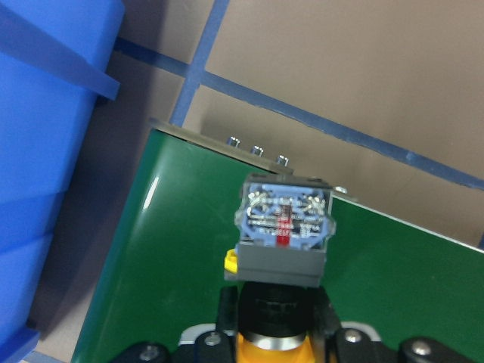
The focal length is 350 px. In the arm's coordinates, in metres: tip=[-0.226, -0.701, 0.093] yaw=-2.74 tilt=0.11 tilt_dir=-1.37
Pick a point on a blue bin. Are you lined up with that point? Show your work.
Blue bin: pixel (56, 41)
Going straight down, the gripper lands at: (271, 308)
Offset right in the image ≈ -0.096 m
Offset up in the image ≈ 0.124 m
Image right, in the arm's axes = (cos(yaw), sin(yaw)) = (cos(-2.74), sin(-2.74)) = (-0.920, -0.391)
Image up, in the arm's axes = (-sin(yaw), cos(yaw)) = (0.391, -0.920)
Move = offset right × image right + offset up × image up = -0.096 × (-0.920, -0.391) + 0.124 × (0.391, -0.920) = (0.137, -0.077) m
Target = tip + move = (-0.226, -0.701) + (0.137, -0.077) = (-0.089, -0.778) m
Length of the move = √(0.137² + (-0.077)²) = 0.157 m
Lined up (within 0.02 m)? 0.157 ≥ 0.02, so no
